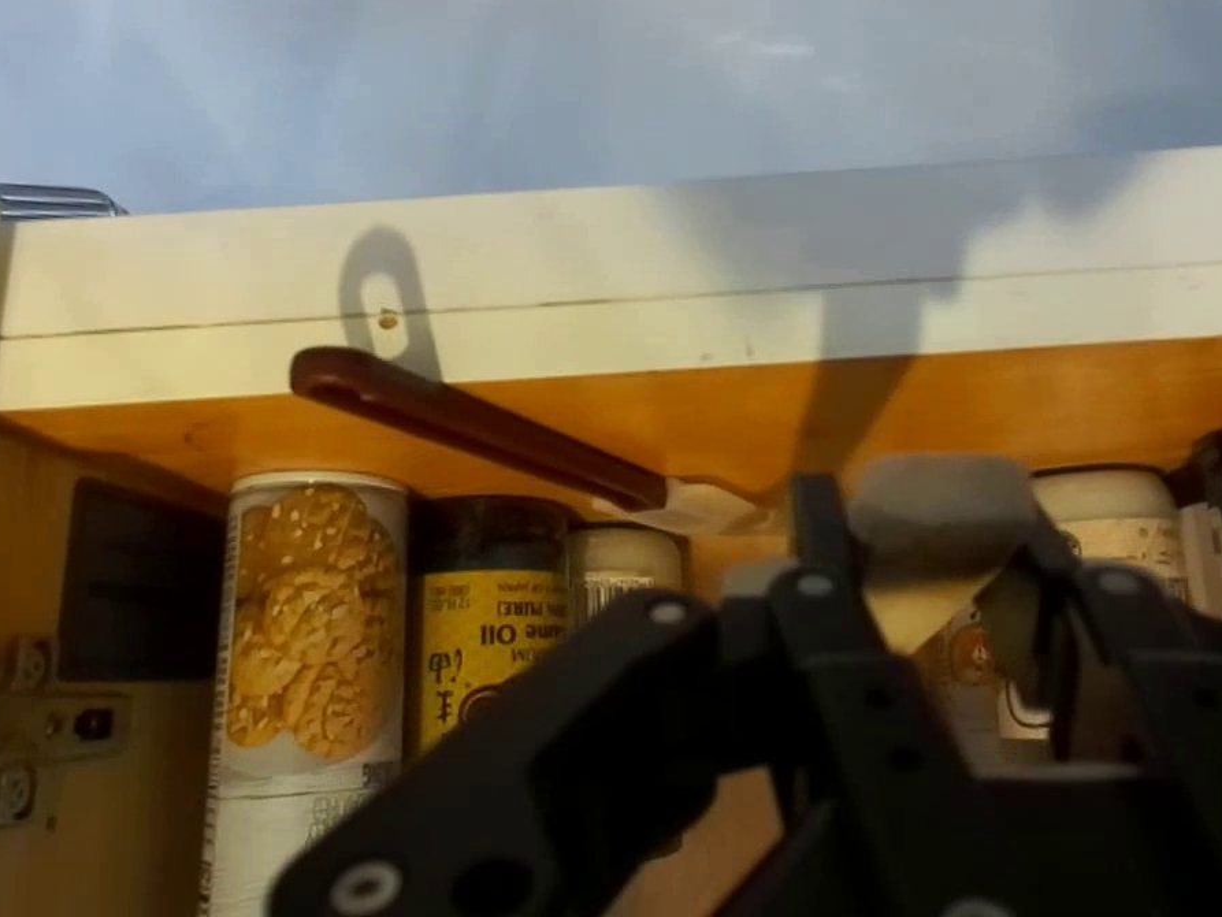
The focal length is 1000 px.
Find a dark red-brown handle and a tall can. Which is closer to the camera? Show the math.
Dark red-brown handle: pixel (342, 378), depth ~ 21.3 cm
Tall can: pixel (305, 706), depth ~ 30.2 cm
Compare the depths: 21.3 < 30.2
Closer: dark red-brown handle
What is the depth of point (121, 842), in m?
0.294
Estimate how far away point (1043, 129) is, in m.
0.599
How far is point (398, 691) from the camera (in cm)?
32.4
